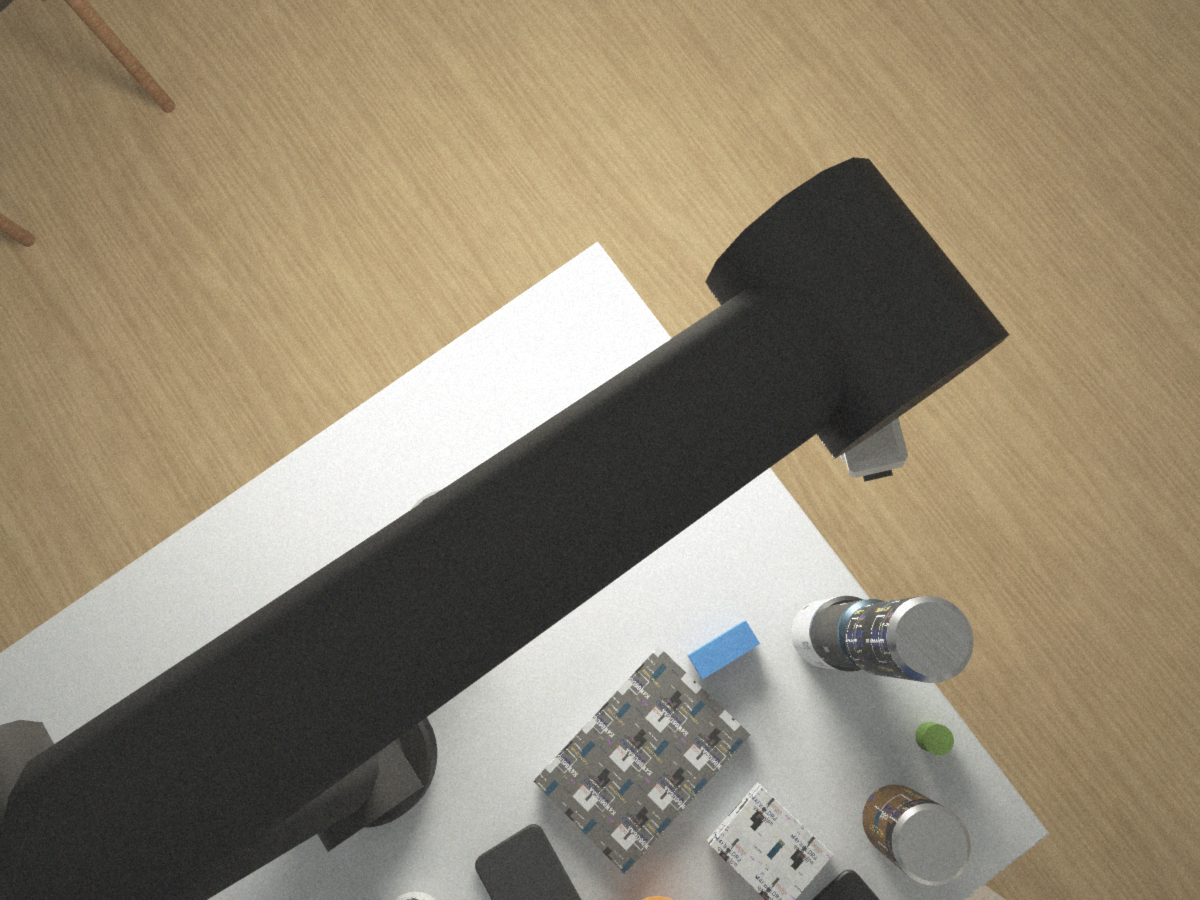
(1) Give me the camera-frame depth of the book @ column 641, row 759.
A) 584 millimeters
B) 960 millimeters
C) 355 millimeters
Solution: B) 960 millimeters
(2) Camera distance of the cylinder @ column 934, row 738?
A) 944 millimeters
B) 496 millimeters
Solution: A) 944 millimeters
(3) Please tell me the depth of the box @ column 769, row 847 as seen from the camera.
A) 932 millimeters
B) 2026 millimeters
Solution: A) 932 millimeters
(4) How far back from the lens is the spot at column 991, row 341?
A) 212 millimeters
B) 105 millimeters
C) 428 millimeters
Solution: C) 428 millimeters
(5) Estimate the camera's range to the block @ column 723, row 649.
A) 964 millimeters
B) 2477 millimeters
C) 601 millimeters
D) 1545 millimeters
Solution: A) 964 millimeters
